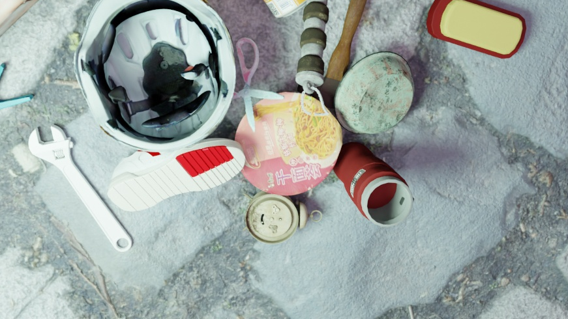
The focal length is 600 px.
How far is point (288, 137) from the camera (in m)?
0.990
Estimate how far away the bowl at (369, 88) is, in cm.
101.8
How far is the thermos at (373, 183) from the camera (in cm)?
99.2
